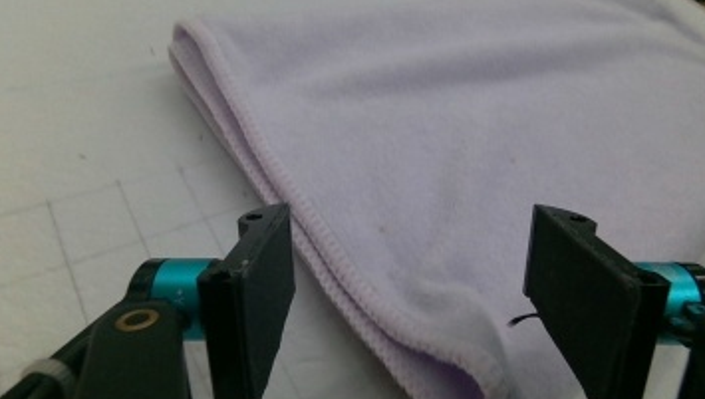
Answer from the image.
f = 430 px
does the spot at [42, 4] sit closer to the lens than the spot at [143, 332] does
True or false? False.
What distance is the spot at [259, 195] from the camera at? 15.4 centimeters.
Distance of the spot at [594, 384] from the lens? 7.5 centimeters.
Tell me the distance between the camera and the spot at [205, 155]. 16.0 centimeters.
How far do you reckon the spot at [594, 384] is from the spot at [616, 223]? 12.7 centimeters.
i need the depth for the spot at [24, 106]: 15.7 centimeters.
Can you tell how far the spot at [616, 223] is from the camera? 17.9 centimeters.
